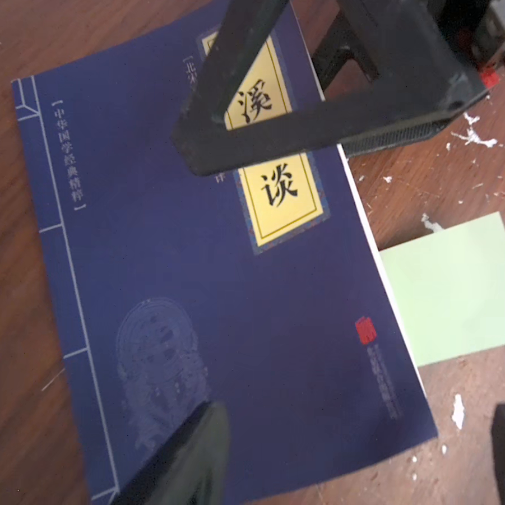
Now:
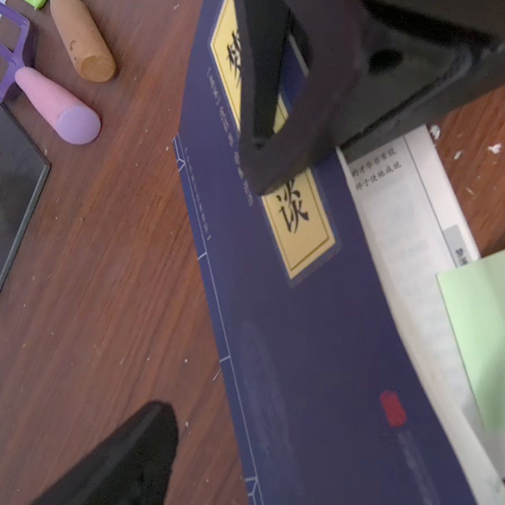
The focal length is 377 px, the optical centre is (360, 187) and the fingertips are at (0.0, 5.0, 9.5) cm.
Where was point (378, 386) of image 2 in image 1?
[353, 317]
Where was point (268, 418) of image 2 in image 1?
[166, 400]
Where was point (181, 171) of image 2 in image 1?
[22, 122]
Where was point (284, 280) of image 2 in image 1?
[247, 247]
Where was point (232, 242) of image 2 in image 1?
[135, 214]
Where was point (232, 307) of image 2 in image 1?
[110, 287]
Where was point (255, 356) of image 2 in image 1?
[158, 335]
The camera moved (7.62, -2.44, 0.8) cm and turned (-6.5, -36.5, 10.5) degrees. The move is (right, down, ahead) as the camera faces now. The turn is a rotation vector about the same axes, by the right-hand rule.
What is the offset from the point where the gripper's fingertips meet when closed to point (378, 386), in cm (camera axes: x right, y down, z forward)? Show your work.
Same point in image 1: (353, 317)
Lens distortion: small
Without the rotation = (353, 317) rotated by (6.5, 36.5, -10.5) degrees = (650, 268)
Parallax in x = 650 - 378 = 272 px
Pixels from centre = 650 - 360 = 290 px
Depth = (focal length * move right - pixels from centre * move ahead) / parallax = (377 * 7.62 - 290 * 0.8) / 272 = (2872.74 - 232) / 272 = 2640.74 / 272 = 9.7 cm
Right of the camera ≈ 0.5 cm
Down from the camera ≈ 4.8 cm
From the fingertips = (right, down, depth) - fingertips = (0.5, 4.8, 9.7) - (0.0, 5.0, 9.5) = (0.5, -0.2, 0.2) cm
Between the fingers? yes
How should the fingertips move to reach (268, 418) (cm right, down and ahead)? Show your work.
Same point in image 1: (166, 400)
Lens distortion: small
Without the rotation = (166, 400) rotated by (6.5, 36.5, -10.5) degrees = (456, 340)
Parallax in x = 456 - 268 = 188 px
Pixels from centre = 456 - 360 = 96 px
Depth = (focal length * move right - pixels from centre * move ahead) / parallax = (377 * 7.62 - 96 * 0.8) / 188 = (2872.74 - 76.8) / 188 = 2795.94 / 188 = 14.9 cm
Right of the camera ≈ -3.6 cm
Down from the camera ≈ 8.6 cm
From the fingertips = (right, down, depth) - fingertips = (-3.6, 8.6, 14.9) - (0.0, 5.0, 9.5) = (-3.6, 3.6, 5.4) cm
Between the fingers? no
